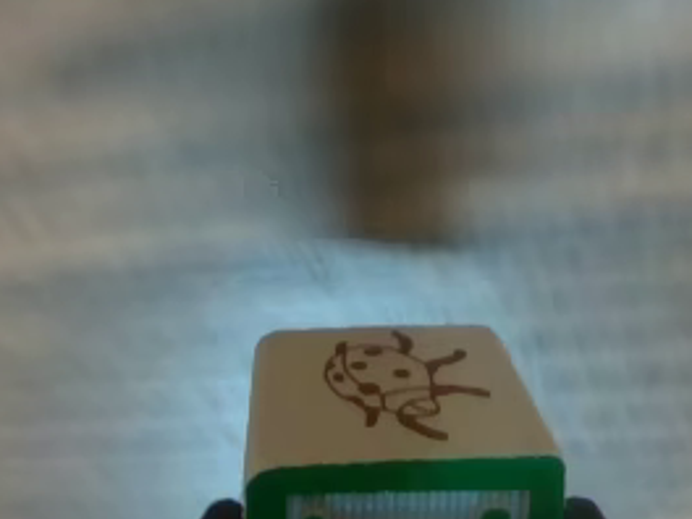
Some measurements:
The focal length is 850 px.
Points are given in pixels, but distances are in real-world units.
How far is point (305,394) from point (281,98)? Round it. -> approx. 6 cm
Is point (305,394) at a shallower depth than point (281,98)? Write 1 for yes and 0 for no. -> 1
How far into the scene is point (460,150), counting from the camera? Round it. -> approx. 13 cm
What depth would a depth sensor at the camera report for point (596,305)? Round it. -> approx. 14 cm
